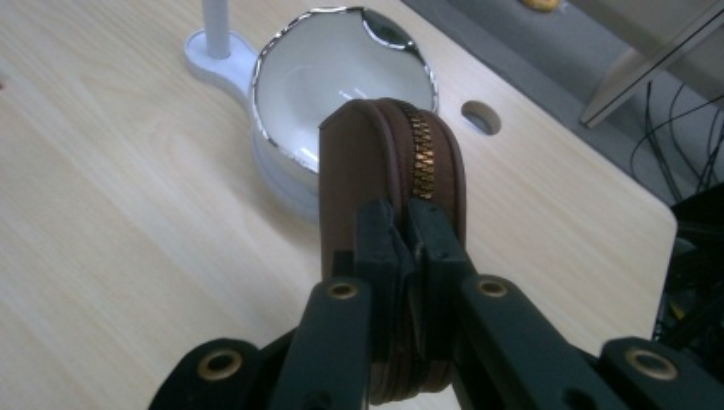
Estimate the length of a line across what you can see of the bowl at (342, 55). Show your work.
Actual span ≈ 14.8 cm
Edge pixels: (256, 163), (402, 29)
Span in pixels = √((402 - 256)² + (163 - 29)²) = 198 px
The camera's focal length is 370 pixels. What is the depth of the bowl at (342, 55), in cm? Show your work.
Depth = focal length · actual span / span in pixels = 370 · 14.8 / 198 = 27.7 cm
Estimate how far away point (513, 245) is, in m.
0.344
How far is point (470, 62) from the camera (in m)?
0.459
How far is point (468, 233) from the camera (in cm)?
33.6
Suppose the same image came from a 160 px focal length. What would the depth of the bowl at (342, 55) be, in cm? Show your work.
Depth = focal length · actual span / span in pixels = 160 · 14.8 / 198 = 12.0 cm
